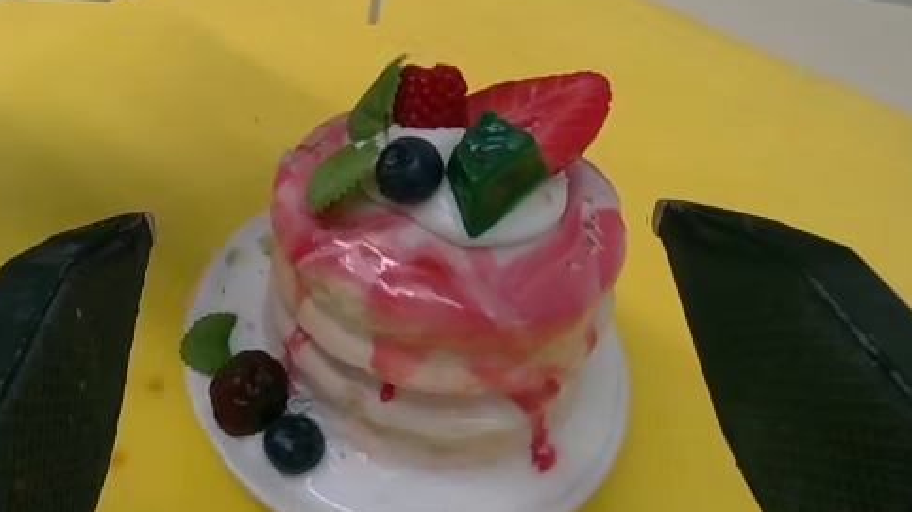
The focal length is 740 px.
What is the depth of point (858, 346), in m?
0.065
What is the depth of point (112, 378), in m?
0.086
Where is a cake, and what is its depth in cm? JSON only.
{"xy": [448, 256], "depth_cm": 15.3}
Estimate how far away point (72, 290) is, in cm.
7.4
